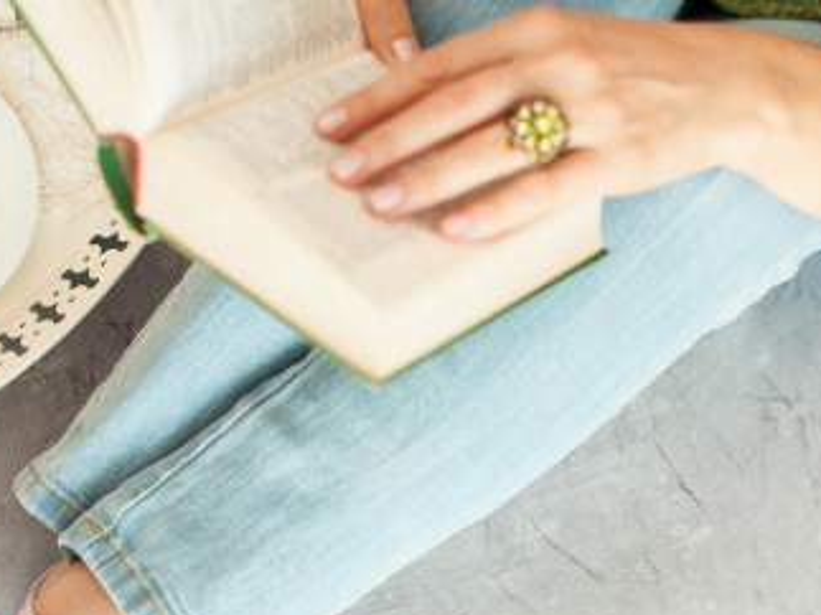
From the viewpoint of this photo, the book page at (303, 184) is 76 centimetres away.
